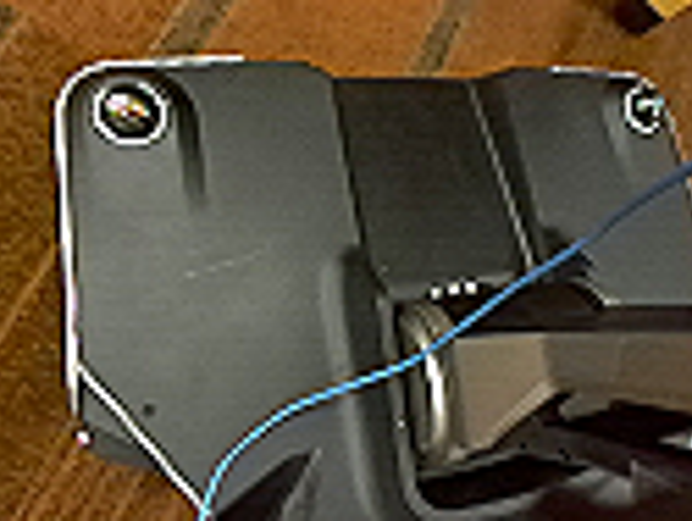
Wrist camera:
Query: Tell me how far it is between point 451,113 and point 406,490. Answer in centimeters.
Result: Approximately 36 centimeters.
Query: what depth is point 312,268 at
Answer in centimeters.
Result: Its depth is about 43 centimeters.
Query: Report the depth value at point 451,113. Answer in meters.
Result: Maybe 0.52 meters.
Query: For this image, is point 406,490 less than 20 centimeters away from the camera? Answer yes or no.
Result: no
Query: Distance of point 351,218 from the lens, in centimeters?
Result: Looks like 44 centimeters.
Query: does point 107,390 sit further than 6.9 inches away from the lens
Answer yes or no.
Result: yes
